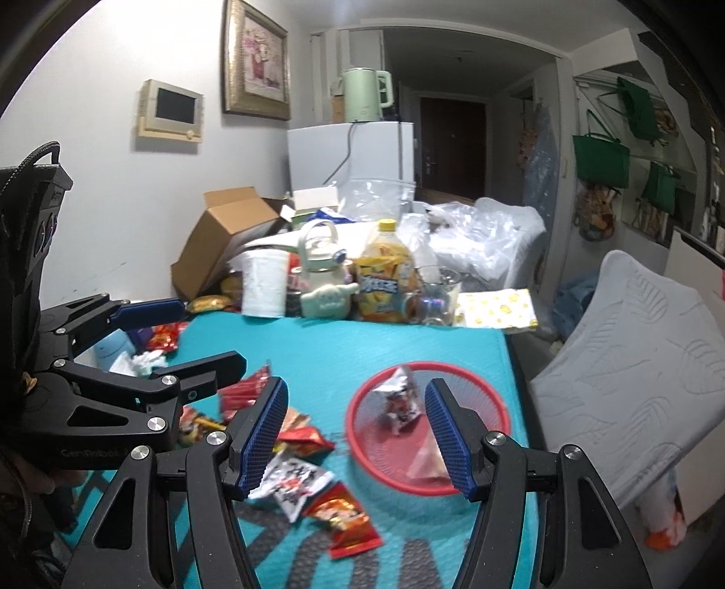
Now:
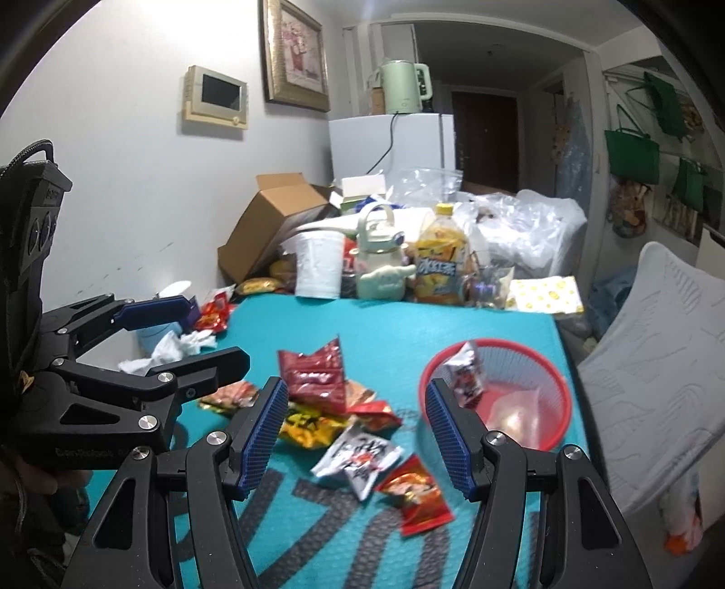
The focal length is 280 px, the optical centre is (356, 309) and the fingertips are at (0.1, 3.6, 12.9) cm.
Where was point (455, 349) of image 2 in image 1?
[387, 374]
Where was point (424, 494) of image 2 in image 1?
[350, 520]
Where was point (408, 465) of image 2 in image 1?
[336, 491]
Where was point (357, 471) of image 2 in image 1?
[286, 496]
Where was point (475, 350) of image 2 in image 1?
[408, 374]
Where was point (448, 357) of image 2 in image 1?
[380, 382]
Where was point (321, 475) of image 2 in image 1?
[254, 497]
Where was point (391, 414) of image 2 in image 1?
[318, 440]
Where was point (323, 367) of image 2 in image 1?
[253, 393]
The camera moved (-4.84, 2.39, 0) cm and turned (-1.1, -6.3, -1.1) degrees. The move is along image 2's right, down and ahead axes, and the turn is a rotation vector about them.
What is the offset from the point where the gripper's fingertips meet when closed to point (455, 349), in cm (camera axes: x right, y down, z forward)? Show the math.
Match in image 1: (387, 374)
Lens distortion: too large to triangulate
Depth by eye ≈ 33.3 cm
Right of the camera ≈ 12.4 cm
Down from the camera ≈ 5.0 cm
From the fingertips = (right, down, depth) − fingertips = (12.4, 5.0, 33.3) − (0.1, 3.6, 12.9) = (12.3, 1.4, 20.4) cm
Between the fingers? no
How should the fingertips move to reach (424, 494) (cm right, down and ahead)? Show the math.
Match in image 1: (350, 520)
Lens distortion: too large to triangulate
Depth by eye ≈ 21.1 cm
Right of the camera ≈ 6.2 cm
Down from the camera ≈ 16.9 cm
From the fingertips = (right, down, depth) − fingertips = (6.2, 16.9, 21.1) − (0.1, 3.6, 12.9) = (6.1, 13.3, 8.2) cm
Between the fingers? no
